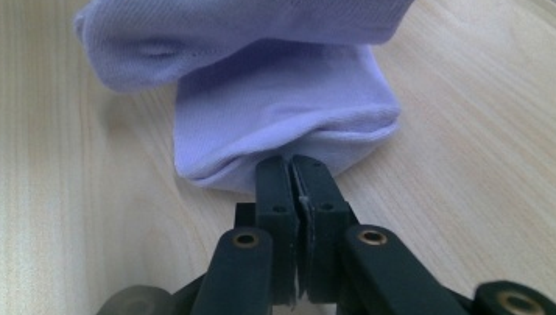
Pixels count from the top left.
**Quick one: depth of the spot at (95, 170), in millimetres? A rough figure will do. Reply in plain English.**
Estimated at 124 mm.

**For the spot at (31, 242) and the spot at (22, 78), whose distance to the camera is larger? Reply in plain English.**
I think the spot at (22, 78).

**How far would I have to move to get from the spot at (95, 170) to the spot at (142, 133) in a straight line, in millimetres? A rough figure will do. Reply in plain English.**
About 22 mm, straight-line.

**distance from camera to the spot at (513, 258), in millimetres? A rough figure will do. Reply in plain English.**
103 mm, roughly.

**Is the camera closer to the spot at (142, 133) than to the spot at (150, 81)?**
No.

